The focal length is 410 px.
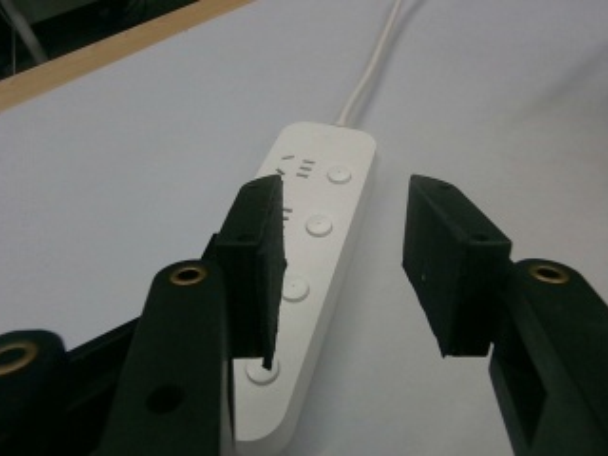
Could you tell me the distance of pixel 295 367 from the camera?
7.36 inches

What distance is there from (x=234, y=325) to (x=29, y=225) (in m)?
0.277

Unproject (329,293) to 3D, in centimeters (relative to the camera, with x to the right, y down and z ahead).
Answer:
(1.4, 3.4, 21.6)

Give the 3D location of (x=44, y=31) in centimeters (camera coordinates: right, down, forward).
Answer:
(-80.6, -61.2, 130.1)

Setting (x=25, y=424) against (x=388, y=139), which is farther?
(x=388, y=139)

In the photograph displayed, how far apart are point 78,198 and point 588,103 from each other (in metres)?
0.416

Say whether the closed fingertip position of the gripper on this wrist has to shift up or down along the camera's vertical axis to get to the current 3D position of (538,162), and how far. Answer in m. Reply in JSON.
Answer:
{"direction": "up", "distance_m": 0.044}

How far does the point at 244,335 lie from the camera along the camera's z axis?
0.278 ft

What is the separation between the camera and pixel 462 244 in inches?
3.07

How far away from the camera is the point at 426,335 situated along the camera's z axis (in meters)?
0.221

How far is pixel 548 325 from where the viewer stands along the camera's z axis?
2.46 inches

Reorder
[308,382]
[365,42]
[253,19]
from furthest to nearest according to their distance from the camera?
[253,19] > [365,42] > [308,382]

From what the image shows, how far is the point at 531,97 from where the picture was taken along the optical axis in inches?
13.71

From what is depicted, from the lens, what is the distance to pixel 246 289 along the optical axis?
8.1cm

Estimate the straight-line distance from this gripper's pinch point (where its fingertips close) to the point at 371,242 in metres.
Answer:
0.161

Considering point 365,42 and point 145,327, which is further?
point 365,42

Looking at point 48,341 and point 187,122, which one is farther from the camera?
point 187,122

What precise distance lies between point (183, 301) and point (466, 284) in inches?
2.09

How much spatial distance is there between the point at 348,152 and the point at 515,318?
0.698 ft

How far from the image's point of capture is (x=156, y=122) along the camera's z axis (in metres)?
0.360

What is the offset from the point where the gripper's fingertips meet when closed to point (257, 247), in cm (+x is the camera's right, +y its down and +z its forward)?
(-1.7, 0.8, -2.9)

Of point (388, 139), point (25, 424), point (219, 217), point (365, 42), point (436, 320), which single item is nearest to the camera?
point (25, 424)

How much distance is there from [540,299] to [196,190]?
0.265 meters

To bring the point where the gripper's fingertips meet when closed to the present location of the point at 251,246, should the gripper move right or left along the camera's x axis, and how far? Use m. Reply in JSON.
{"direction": "left", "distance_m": 0.018}

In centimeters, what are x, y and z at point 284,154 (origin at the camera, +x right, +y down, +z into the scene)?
(-1.3, -4.9, 27.6)

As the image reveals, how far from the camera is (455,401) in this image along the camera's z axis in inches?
7.83

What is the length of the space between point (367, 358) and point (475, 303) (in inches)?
5.71
